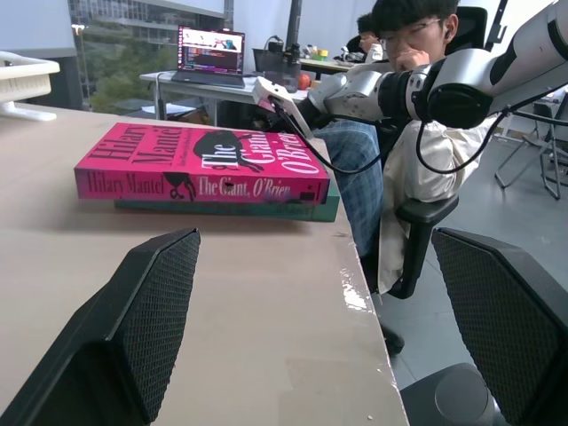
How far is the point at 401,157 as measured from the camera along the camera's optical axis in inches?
35.09

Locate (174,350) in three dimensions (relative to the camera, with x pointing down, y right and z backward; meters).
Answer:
(0.032, -0.026, -0.081)

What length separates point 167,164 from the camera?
350 millimetres

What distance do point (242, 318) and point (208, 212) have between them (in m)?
0.157

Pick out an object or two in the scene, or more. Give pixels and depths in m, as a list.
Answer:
- book (204, 159): 0.378 m
- person (417, 53): 0.860 m

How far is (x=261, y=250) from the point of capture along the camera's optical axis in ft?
1.083

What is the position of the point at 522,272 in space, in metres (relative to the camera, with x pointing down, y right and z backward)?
(0.012, 0.047, -0.069)

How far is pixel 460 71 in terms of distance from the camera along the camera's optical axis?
14.37 inches

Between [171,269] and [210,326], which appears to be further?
[210,326]

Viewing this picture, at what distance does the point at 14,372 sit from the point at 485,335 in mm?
237

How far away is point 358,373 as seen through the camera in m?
0.222

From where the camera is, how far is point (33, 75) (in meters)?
0.550

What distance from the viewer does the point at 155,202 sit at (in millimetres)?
368

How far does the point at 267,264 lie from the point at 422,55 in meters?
0.790

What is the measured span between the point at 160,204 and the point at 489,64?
1.217 ft

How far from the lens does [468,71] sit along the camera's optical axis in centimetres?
36.1

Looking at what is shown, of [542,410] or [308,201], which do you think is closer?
[542,410]

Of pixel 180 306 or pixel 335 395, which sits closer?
pixel 180 306
